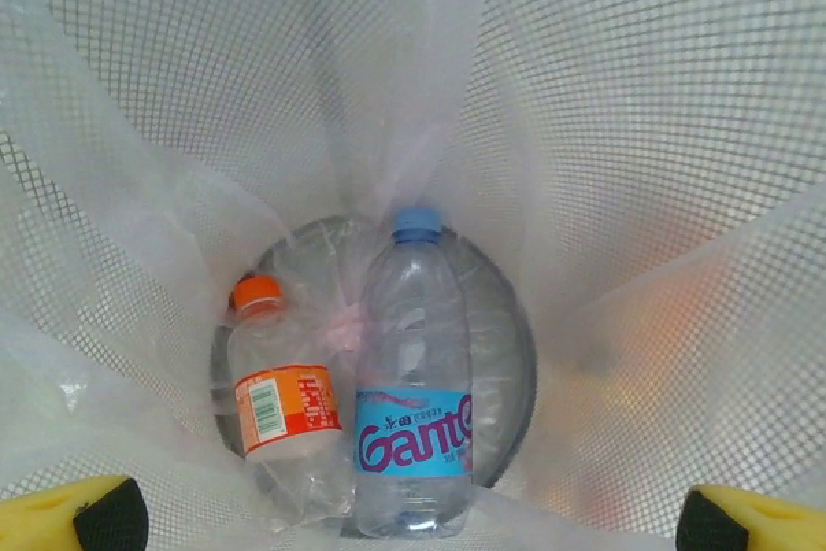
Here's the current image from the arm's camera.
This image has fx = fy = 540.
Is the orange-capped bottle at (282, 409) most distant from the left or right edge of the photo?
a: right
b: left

a

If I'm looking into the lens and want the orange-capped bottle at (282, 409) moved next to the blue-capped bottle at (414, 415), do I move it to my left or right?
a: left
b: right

a

